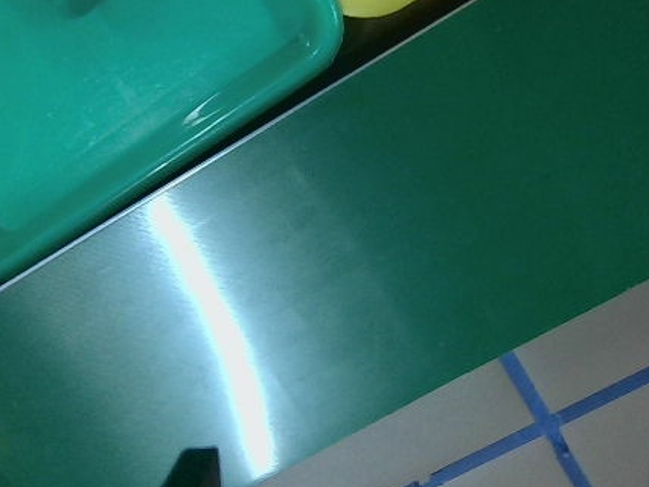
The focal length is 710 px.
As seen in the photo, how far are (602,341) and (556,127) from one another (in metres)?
0.163

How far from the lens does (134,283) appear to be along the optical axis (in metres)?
0.342

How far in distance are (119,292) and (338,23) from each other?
163 millimetres

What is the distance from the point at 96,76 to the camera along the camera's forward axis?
373 mm

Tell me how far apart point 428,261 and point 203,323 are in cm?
11.1

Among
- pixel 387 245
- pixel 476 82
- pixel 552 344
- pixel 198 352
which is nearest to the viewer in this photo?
pixel 476 82

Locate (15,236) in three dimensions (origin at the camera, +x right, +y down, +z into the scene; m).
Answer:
(-0.168, -0.004, 0.402)

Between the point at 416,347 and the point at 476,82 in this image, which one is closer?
the point at 476,82

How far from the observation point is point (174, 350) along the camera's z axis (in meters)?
0.352

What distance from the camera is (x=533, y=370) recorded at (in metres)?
0.414

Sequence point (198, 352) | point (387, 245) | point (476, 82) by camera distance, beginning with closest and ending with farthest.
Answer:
point (476, 82), point (387, 245), point (198, 352)

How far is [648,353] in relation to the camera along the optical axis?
40.4cm

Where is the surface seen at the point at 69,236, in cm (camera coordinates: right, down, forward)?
(-13.2, -0.4, 38.1)

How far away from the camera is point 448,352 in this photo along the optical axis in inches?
13.22

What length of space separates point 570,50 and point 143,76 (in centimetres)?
21.3

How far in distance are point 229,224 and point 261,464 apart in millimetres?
126

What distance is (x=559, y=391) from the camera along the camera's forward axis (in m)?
0.417

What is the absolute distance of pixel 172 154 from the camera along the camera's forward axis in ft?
1.174

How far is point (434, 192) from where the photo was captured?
1.028 ft

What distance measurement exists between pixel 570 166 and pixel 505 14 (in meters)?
0.072

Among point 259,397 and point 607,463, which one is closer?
point 259,397

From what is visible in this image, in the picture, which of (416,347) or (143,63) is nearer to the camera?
(416,347)

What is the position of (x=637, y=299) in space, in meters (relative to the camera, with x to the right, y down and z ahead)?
(0.178, 0.032, 0.394)
